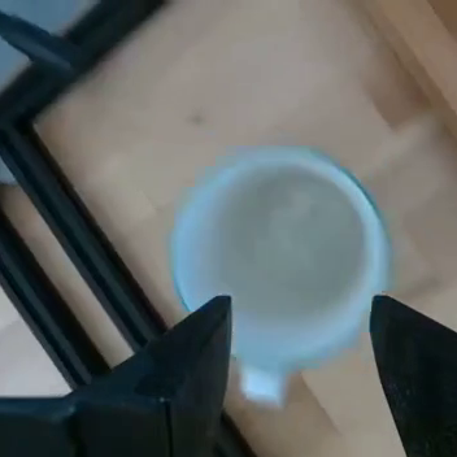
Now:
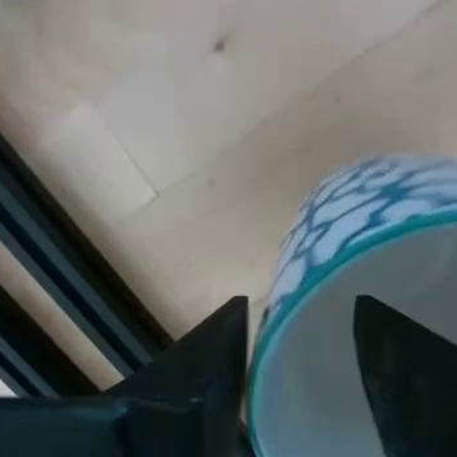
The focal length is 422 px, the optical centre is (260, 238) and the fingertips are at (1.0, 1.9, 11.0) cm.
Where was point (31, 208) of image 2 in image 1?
[79, 219]
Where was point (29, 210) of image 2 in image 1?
[77, 220]
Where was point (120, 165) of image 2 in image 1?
[134, 192]
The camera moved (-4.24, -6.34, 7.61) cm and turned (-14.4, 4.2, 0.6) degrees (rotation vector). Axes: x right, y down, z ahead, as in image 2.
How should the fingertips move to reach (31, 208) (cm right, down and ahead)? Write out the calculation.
Same point in image 1: (79, 219)
Lens distortion: small
Corrected for the turn = (79, 219) rotated by (14.4, -4.2, -0.6) degrees = (31, 109)
Shift in y = 109 - 208 = -99 px
Pixels from centre = 109 - 238 = -129 px
Depth = (focal length · move down - pixels from centre · move ahead) / shift = (422 · (-6.34) - (-129) · 7.61) / (-99) = (-2675.48 - (-981.69)) / (-99) = -1693.79 / (-99) = 17.1 cm
Right of the camera = (x - centre x) · depth / focal length = (31 - 260) · 17.1 / 422 = -9.3 cm
Down from the camera = (y - centre y) · depth / focal length = (208 - 238) · 17.1 / 422 = -1.2 cm
From the fingertips = (right, down, depth) - fingertips = (-9.3, -1.2, 17.1) - (1.0, 1.9, 11.0) = (-10.3, -3.1, 6.1) cm
Between the fingers? no
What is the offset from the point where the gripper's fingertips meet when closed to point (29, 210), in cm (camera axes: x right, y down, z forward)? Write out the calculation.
Same point in image 1: (77, 220)
Lens distortion: small
Corrected for the turn = (77, 220) rotated by (14.4, -4.2, -0.6) degrees = (29, 110)
Shift in y = 110 - 210 = -100 px
Pixels from centre = 110 - 238 = -128 px
Depth = (focal length · move down - pixels from centre · move ahead) / shift = (422 · (-6.34) - (-128) · 7.61) / (-100) = (-2675.48 - (-974.08)) / (-100) = -1701.4 / (-100) = 17.0 cm
Right of the camera = (x - centre x) · depth / focal length = (29 - 260) · 17.0 / 422 = -9.3 cm
Down from the camera = (y - centre y) · depth / focal length = (210 - 238) · 17.0 / 422 = -1.1 cm
From the fingertips = (right, down, depth) - fingertips = (-9.3, -1.1, 17.0) - (1.0, 1.9, 11.0) = (-10.3, -3.0, 6.0) cm
Between the fingers? no
